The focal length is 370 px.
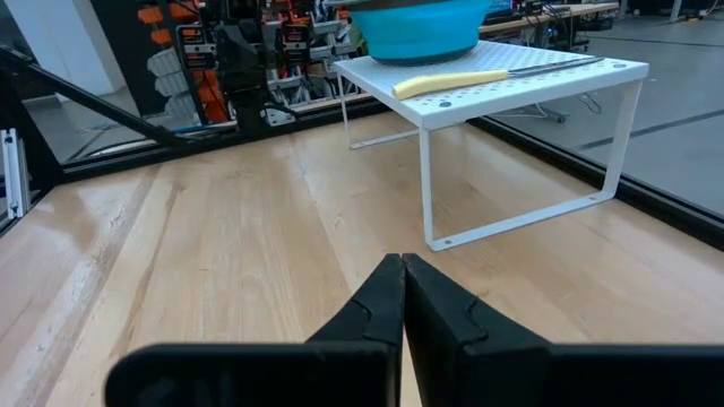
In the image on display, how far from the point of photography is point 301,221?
38.9 centimetres

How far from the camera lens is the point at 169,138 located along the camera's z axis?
644mm

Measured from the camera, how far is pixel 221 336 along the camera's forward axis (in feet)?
0.892

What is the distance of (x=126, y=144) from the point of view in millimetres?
664

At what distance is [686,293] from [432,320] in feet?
0.921

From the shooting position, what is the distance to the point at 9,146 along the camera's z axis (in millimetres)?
561

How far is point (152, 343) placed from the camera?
0.274 metres

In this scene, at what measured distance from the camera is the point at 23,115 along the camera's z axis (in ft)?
1.915

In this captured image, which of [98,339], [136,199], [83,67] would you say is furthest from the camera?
[83,67]

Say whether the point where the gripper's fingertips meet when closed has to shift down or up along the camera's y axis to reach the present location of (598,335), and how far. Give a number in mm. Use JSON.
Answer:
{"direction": "down", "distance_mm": 66}

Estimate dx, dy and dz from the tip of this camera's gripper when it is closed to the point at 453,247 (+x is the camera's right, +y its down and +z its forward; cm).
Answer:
(6.9, 1.8, 21.5)

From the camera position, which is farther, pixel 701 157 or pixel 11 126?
pixel 701 157

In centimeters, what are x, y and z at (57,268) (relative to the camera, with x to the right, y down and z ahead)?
(-31.7, 6.5, 37.2)

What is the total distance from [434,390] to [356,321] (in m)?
0.023

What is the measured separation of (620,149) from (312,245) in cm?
32.0

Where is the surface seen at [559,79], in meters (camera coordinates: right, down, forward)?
(0.171, -0.110, 0.316)

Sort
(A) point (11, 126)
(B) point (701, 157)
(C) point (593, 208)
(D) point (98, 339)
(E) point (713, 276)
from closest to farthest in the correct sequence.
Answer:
(E) point (713, 276)
(D) point (98, 339)
(C) point (593, 208)
(A) point (11, 126)
(B) point (701, 157)

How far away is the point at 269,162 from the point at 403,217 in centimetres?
24.6

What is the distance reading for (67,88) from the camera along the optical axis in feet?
2.009

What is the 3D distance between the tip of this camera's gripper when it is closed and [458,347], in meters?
0.051

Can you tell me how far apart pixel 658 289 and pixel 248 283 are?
12.47 inches

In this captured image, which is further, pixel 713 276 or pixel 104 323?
pixel 104 323

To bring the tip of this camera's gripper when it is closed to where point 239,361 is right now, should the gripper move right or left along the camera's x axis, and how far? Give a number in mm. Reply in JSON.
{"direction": "left", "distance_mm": 22}

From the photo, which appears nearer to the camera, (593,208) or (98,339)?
(98,339)

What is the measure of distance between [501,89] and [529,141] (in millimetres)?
182

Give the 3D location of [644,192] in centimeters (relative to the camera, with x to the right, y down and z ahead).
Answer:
(26.9, -1.3, 34.6)

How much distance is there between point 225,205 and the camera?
0.437 metres
